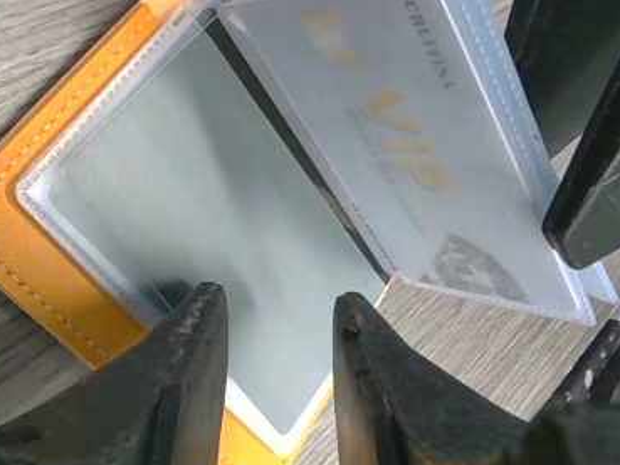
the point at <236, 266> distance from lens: 16.0 centimetres
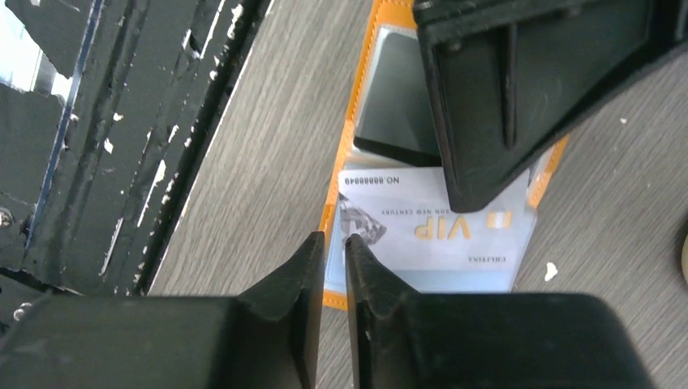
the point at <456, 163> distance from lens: 12.9 centimetres
